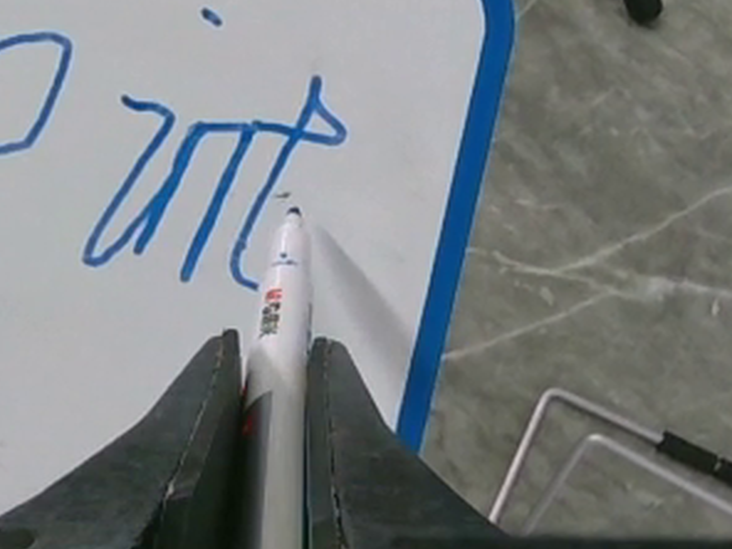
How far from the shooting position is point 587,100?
1.729ft

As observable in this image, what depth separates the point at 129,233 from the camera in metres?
0.232

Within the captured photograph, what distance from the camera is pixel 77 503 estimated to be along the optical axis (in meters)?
0.085

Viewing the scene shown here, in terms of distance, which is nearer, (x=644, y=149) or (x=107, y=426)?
(x=107, y=426)

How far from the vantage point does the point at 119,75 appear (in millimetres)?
224

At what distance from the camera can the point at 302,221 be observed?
8.40 inches

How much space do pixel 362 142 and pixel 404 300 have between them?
36mm

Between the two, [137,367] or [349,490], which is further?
[137,367]

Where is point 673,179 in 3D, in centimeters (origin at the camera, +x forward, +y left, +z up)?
(51.7, -16.1, 5.0)

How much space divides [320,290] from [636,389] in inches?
12.07

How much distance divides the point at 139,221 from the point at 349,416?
133mm

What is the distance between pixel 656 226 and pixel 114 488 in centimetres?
45.5

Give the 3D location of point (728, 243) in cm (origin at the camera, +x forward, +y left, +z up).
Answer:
(50.8, -18.5, 1.6)

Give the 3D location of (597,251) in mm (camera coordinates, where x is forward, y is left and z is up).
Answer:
(501, -117, 12)

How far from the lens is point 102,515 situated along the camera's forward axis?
82 millimetres

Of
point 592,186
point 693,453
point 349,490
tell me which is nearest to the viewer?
point 349,490

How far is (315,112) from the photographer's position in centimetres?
21.5

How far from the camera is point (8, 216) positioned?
0.239 meters

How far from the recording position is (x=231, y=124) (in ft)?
0.722

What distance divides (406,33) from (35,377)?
12.5 centimetres

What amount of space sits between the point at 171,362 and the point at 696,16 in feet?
1.391

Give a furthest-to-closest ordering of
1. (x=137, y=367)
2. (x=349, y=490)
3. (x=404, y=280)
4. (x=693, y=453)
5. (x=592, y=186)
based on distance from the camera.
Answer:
(x=592, y=186), (x=693, y=453), (x=137, y=367), (x=404, y=280), (x=349, y=490)

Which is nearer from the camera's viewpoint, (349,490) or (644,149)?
(349,490)
